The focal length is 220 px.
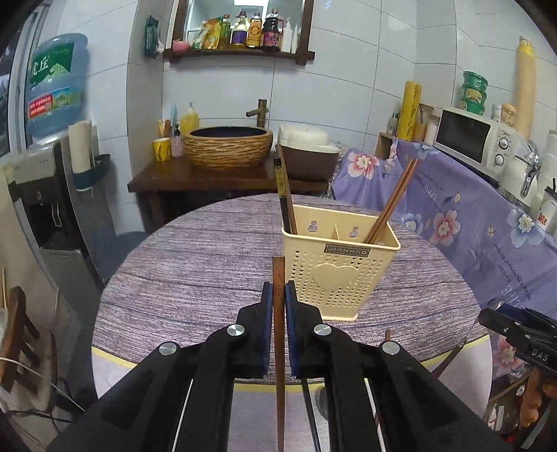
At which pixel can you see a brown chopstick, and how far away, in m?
(278, 349), 0.119 m

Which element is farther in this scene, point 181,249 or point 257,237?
point 257,237

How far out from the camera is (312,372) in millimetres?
61

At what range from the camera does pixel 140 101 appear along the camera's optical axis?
0.689m

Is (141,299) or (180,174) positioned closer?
(141,299)

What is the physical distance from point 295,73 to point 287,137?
1.817ft

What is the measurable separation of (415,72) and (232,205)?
1.425 metres

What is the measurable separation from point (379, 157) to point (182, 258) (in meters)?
1.296

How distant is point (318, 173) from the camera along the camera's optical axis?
0.793 m

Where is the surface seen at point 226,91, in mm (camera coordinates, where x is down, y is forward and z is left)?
(-704, 966, 270)

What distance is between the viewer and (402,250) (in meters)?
0.479

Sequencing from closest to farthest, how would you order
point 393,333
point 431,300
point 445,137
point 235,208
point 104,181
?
point 393,333, point 431,300, point 235,208, point 104,181, point 445,137

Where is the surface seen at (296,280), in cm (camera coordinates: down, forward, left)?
(6.9, 27.1, -2.3)

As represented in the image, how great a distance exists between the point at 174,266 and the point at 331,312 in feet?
0.949

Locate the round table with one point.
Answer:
[193,263]

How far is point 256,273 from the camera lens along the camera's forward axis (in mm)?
386

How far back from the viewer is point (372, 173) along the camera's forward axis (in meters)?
0.804

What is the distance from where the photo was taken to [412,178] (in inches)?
36.78

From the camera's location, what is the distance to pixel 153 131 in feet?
2.904
